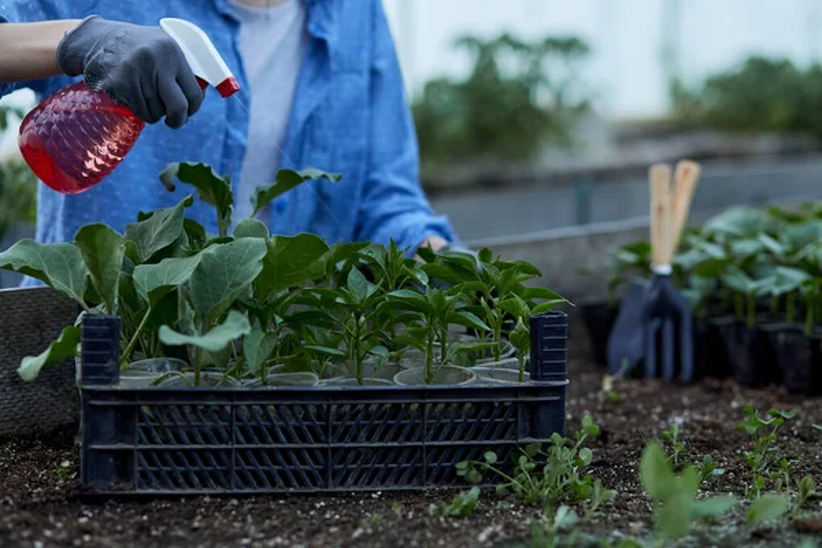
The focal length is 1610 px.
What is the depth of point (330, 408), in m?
1.267
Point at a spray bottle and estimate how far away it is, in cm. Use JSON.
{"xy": [103, 123], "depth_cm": 134.9}
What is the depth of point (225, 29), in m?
1.680
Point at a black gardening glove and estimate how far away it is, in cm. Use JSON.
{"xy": [133, 69], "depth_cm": 128.6}
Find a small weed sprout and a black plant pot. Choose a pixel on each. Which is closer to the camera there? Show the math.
Small weed sprout: pixel (547, 471), depth ≈ 130.0 cm
Black plant pot: pixel (751, 354), depth ≈ 213.8 cm
Depths: 130.0 < 213.8
Closer to the camera: small weed sprout
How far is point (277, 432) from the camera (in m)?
1.262
